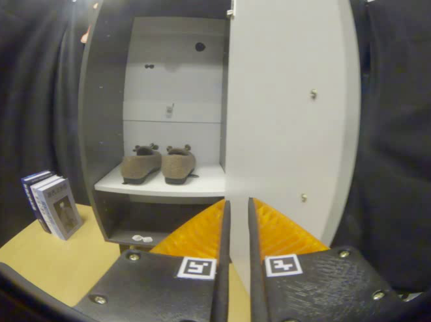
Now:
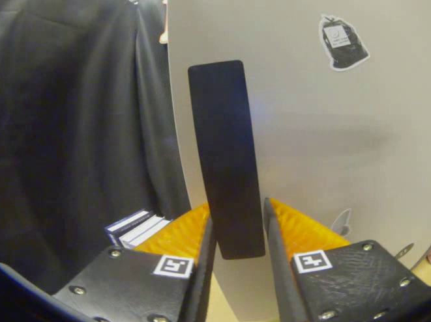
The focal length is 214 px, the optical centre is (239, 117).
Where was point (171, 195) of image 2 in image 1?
[69, 163]
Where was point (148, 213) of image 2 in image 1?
[51, 173]
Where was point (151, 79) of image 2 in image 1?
[66, 69]
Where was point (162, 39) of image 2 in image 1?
[81, 37]
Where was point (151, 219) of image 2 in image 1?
[53, 177]
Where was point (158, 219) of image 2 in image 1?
[57, 177]
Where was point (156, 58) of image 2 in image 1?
[75, 52]
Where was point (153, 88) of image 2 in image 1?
[66, 77]
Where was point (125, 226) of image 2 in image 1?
[34, 179]
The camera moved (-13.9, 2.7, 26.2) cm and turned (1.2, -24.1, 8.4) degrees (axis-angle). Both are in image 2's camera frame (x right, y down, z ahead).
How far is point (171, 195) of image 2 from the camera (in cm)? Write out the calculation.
In image 1: (69, 163)
Lens distortion: too large to triangulate
Depth by eye ≈ 75.0 cm
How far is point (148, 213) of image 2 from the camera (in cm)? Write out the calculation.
In image 1: (51, 173)
Lens distortion: too large to triangulate
Depth by eye ≈ 44.9 cm
